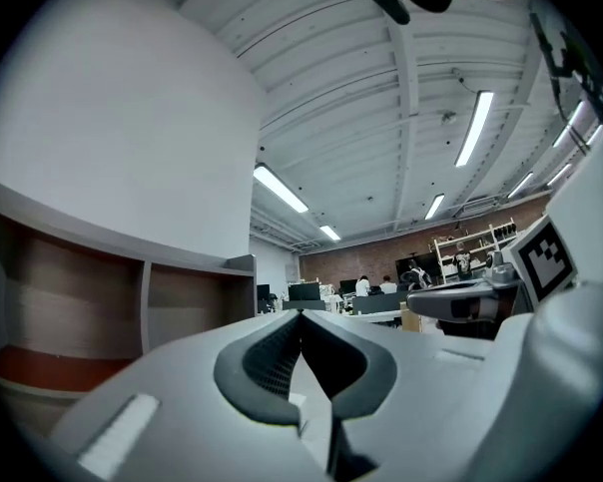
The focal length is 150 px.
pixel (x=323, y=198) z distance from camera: 112.4 in
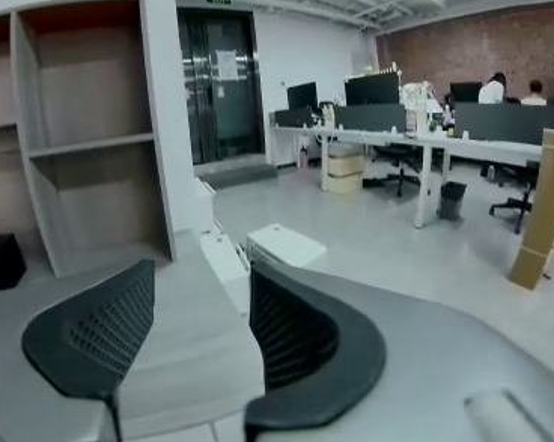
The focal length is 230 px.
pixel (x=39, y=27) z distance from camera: 6.8 in
